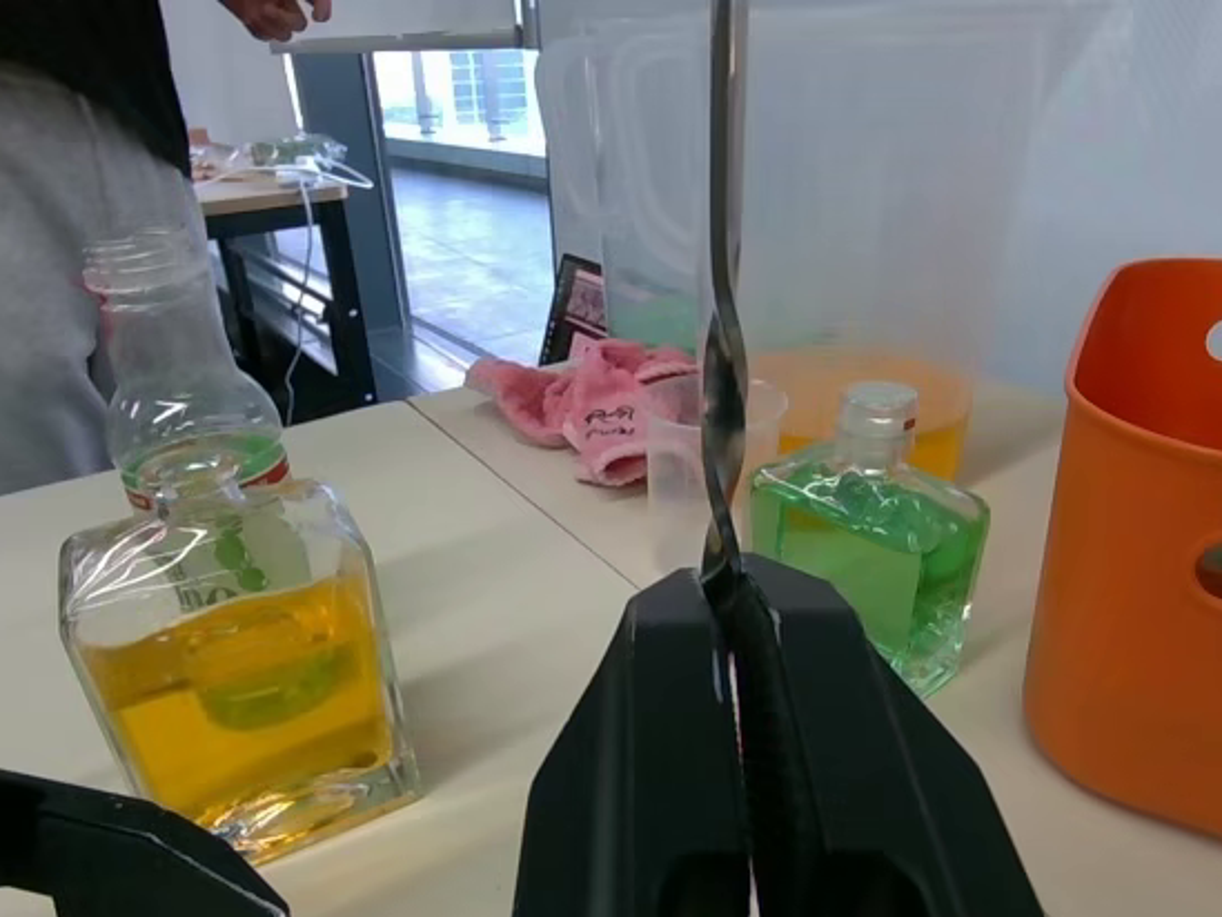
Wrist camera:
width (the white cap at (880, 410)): 2.9 cm
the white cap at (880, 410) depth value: 34.1 cm
